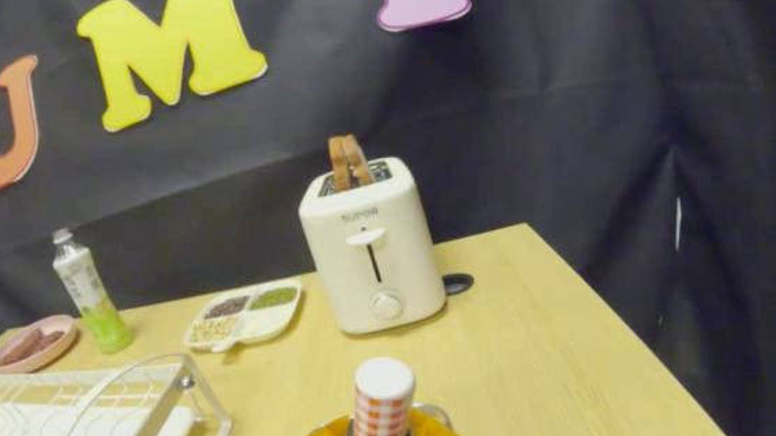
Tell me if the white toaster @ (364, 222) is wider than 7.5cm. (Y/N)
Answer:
Y.
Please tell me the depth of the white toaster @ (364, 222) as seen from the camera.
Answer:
40.4cm.
